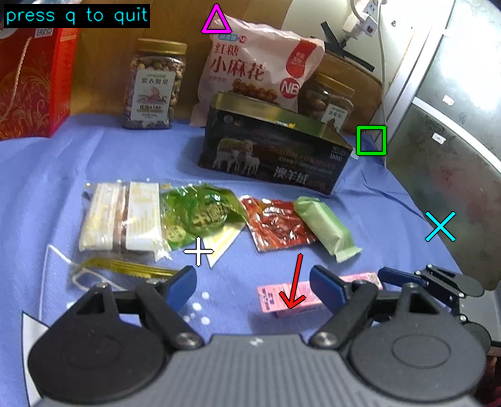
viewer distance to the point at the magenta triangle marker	30 cm
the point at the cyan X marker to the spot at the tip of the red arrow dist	57 cm
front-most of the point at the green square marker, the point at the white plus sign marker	the point at the white plus sign marker
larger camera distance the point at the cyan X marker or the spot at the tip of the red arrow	the point at the cyan X marker
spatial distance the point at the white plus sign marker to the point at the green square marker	61 cm
